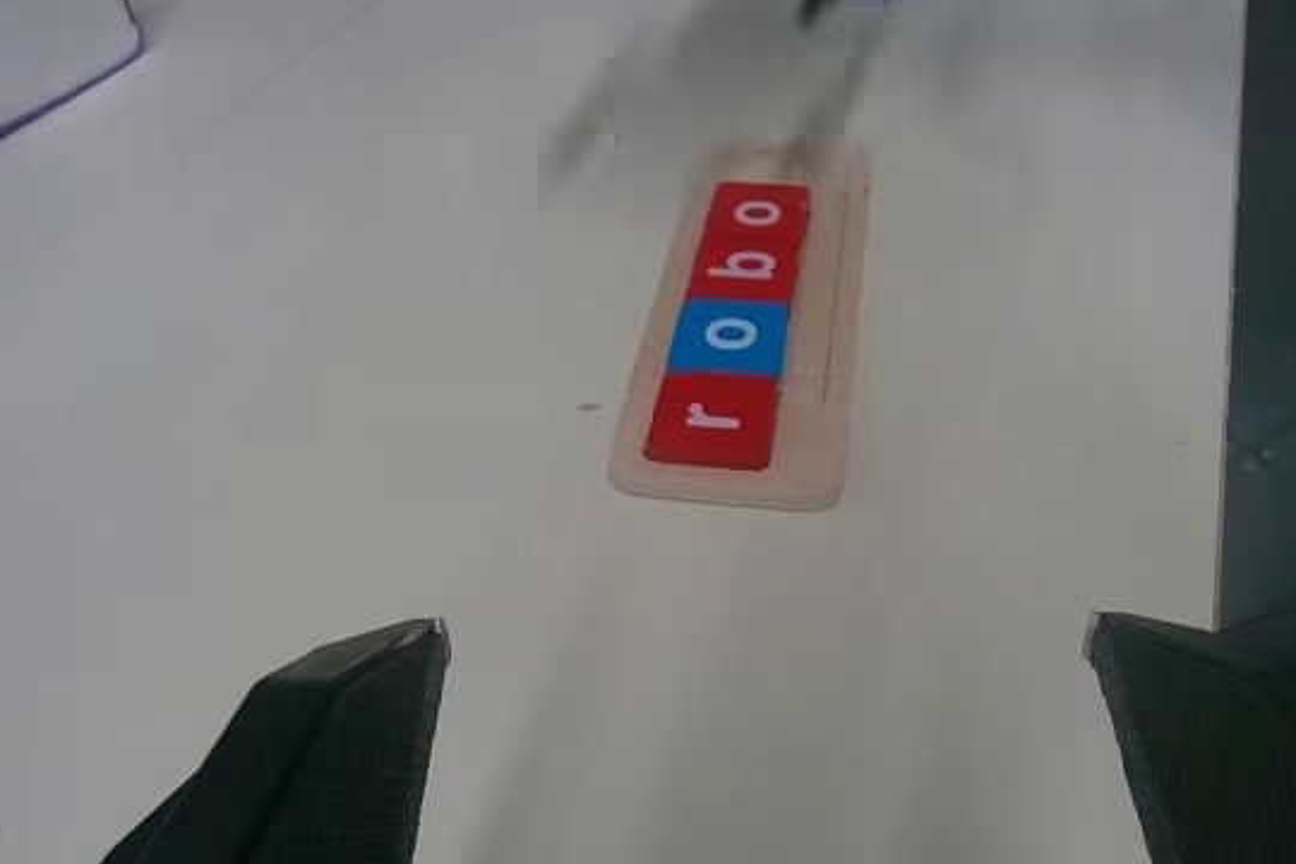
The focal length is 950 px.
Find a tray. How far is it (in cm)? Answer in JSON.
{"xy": [829, 291], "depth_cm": 28.4}
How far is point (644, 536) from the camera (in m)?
0.235
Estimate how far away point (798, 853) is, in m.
0.184
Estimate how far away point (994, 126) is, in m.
0.335
